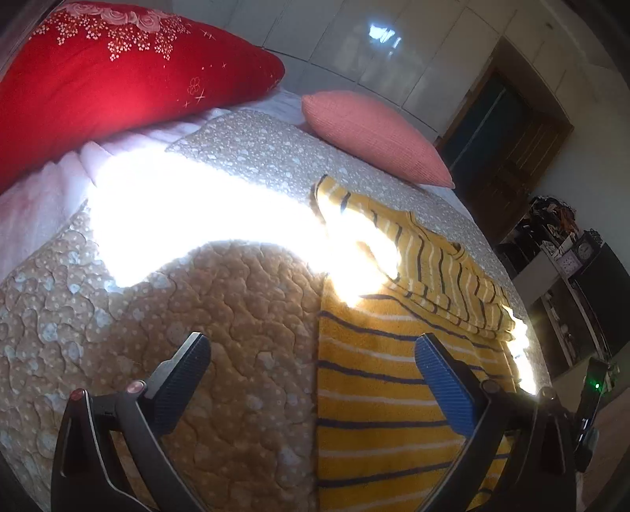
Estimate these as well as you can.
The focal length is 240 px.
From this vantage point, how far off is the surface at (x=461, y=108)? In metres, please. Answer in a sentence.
It's 1.944 m away.
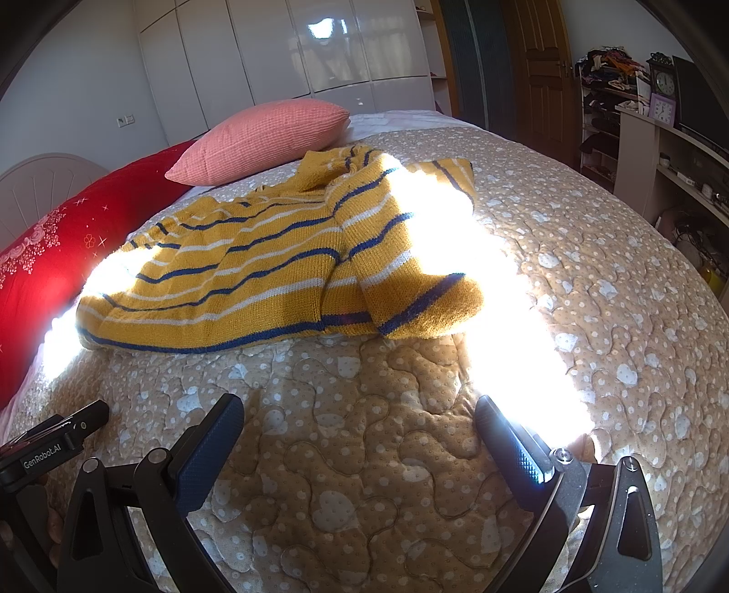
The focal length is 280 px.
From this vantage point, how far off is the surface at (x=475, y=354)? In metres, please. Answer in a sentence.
It's 0.122 m away.
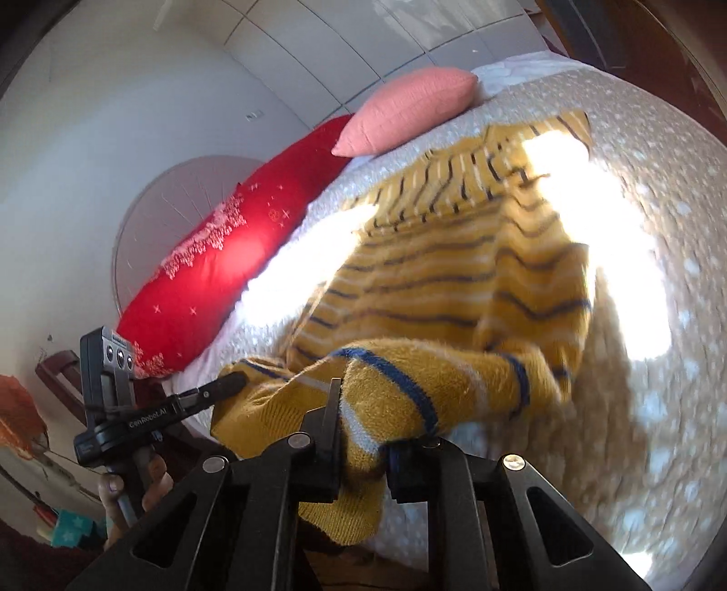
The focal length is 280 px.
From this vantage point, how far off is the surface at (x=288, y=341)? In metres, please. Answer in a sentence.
It's 0.352 m away.
